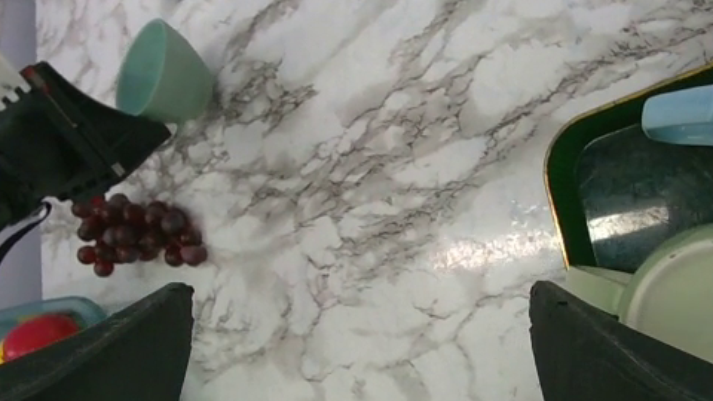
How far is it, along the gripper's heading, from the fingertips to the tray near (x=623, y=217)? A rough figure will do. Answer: Around 123 millimeters to go.
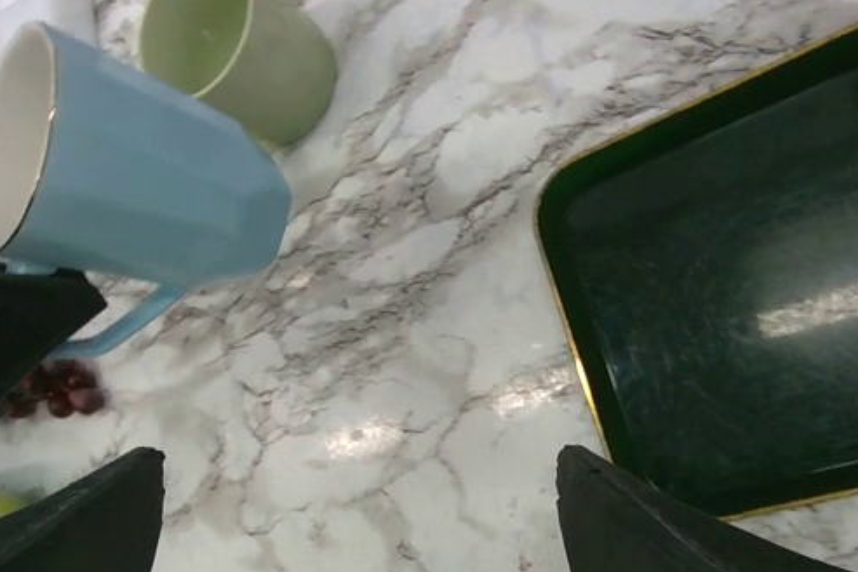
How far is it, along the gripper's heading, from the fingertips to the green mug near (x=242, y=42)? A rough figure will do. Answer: Around 281 millimeters to go.
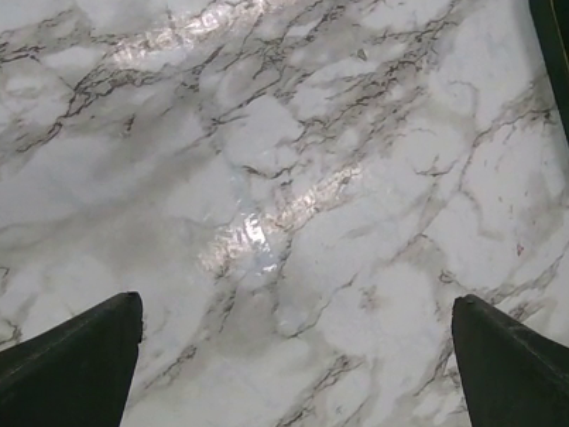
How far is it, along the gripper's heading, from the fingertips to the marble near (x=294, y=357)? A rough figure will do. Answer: Around 68 millimeters to go.
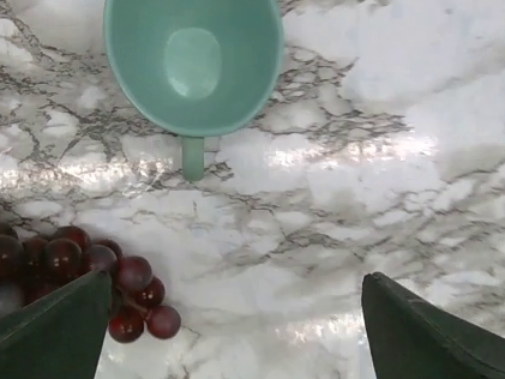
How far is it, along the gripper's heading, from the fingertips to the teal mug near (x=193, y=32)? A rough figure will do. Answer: Around 184 millimeters to go.
